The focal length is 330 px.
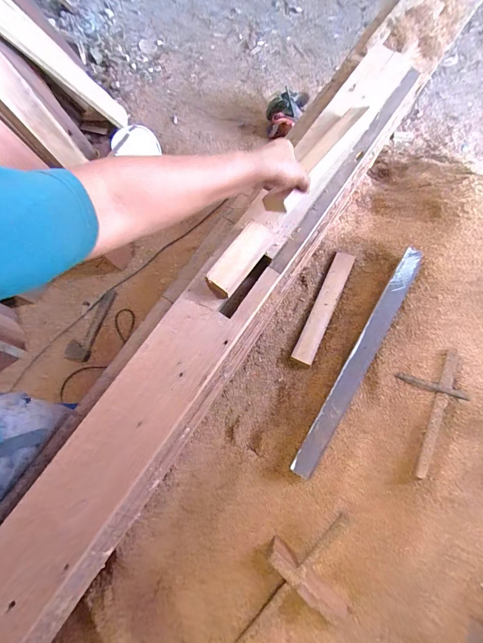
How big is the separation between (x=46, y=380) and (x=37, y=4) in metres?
1.92

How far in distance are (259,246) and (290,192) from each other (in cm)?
10.6

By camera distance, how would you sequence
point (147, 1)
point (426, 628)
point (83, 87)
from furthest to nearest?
point (147, 1), point (83, 87), point (426, 628)

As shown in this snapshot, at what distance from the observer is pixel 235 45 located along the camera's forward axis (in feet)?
5.65

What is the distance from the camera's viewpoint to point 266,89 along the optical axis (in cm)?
162.1

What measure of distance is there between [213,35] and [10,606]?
2259mm

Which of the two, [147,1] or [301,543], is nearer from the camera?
[301,543]

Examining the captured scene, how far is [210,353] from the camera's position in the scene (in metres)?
0.58

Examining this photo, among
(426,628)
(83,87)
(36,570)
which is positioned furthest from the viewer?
(83,87)

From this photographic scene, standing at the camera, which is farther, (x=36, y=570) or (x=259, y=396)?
(x=259, y=396)

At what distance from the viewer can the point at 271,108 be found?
1460mm

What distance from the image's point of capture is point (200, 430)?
0.76m

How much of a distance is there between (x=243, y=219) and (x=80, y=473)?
532mm

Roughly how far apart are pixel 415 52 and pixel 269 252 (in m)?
0.68

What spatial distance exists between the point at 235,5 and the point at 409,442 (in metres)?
2.25

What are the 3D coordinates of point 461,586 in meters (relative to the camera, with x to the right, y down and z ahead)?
(0.469, 0.567, 0.698)

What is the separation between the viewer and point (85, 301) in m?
1.41

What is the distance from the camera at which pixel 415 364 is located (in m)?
0.77

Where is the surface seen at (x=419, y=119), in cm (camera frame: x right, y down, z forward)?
(84.7, -95.8, 155.3)

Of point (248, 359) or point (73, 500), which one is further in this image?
point (248, 359)

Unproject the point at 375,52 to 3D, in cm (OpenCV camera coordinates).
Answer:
(30.8, -62.1, 75.4)

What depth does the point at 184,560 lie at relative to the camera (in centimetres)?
76.5

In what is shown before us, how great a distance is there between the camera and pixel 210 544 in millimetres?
753
